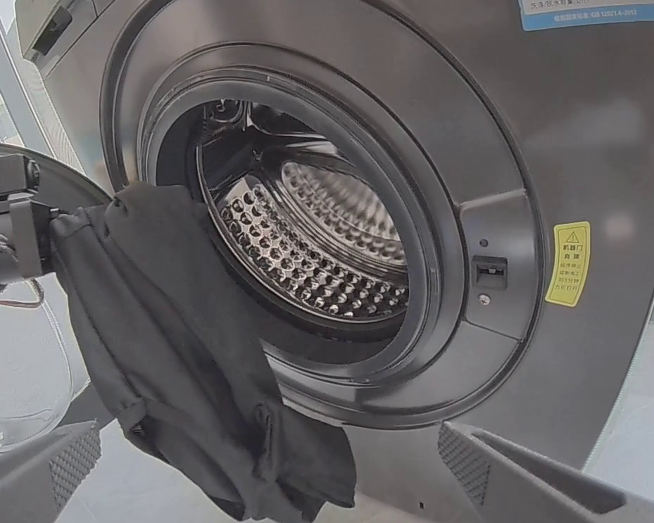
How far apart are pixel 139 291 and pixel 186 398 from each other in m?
0.086

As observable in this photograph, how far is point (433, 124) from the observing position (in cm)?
18.8

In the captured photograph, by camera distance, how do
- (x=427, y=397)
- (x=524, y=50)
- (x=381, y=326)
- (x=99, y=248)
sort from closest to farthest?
(x=524, y=50) → (x=99, y=248) → (x=427, y=397) → (x=381, y=326)

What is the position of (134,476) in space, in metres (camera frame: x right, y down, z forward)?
(-0.379, 0.455, 0.629)

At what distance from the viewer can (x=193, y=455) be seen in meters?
0.266

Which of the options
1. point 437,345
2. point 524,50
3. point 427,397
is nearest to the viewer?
point 524,50

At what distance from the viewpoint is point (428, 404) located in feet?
1.077

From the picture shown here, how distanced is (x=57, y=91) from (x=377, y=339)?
1.564ft

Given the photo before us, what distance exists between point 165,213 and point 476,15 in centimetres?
22.1

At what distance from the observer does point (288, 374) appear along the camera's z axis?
44.1 cm

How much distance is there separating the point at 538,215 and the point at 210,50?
23.4cm

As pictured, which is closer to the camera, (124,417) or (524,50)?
(524,50)

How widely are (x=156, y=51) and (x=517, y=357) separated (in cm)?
35.5

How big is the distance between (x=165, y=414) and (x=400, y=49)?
0.928 ft

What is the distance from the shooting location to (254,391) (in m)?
0.280

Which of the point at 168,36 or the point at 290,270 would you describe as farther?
the point at 290,270

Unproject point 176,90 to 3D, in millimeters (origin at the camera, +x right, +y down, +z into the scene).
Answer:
(-119, -140, 262)

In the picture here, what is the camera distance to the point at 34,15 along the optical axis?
271 millimetres

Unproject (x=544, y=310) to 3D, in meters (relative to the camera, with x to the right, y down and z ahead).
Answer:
(0.133, 0.031, 0.212)

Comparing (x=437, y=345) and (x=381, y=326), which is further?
(x=381, y=326)

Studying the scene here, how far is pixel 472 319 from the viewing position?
252 millimetres

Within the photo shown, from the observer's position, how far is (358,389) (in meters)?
0.375

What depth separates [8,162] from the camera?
185 millimetres
